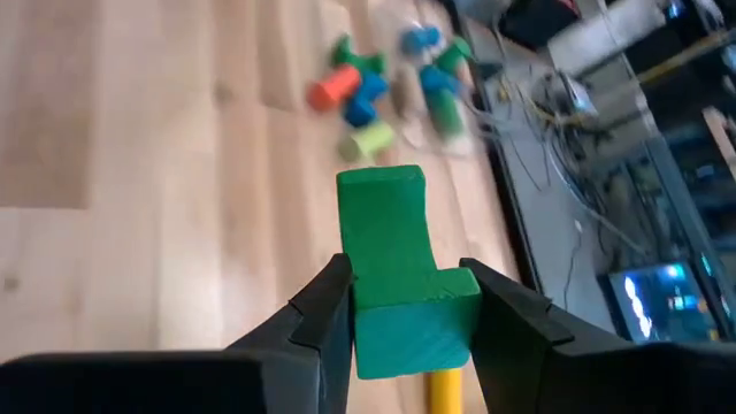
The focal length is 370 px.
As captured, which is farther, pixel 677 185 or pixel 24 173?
pixel 677 185

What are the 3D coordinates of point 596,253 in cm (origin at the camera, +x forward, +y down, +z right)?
(249.9, 29.4, 149.9)

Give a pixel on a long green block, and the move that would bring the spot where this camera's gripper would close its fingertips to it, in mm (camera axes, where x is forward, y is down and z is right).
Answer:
(397, 270), offset (-13, -3, -5)

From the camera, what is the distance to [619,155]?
286.4 cm

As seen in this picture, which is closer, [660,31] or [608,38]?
[660,31]

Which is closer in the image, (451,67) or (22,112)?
(22,112)

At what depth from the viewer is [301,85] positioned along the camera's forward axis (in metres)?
0.41

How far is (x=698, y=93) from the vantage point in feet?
8.45

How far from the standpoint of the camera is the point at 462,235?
48.3cm

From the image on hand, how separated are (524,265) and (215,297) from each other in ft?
1.36

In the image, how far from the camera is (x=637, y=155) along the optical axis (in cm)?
275.5

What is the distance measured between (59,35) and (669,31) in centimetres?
397.5

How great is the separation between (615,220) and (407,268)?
3.20m

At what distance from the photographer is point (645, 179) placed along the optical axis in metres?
2.66

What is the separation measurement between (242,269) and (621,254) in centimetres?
292.7

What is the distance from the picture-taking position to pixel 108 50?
29.8cm

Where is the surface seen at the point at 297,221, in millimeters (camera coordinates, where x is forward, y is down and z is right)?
(348, 11, -72)

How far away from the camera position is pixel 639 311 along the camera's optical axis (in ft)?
7.44
